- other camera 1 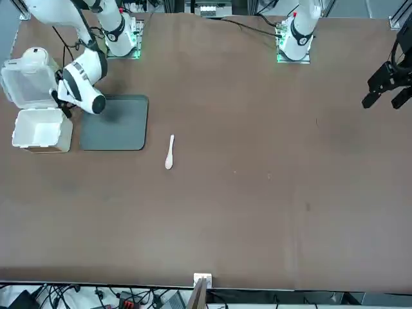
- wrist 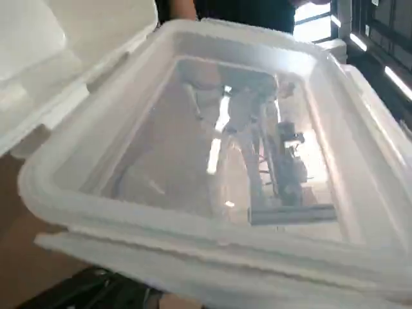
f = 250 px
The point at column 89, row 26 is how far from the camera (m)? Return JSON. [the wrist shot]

{"value_m": 0.245}

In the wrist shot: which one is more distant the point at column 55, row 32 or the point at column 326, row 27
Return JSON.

{"value": "point at column 326, row 27"}

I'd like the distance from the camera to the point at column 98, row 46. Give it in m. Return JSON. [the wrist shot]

{"value_m": 0.211}

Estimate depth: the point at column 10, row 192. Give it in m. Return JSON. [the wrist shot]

{"value_m": 0.185}

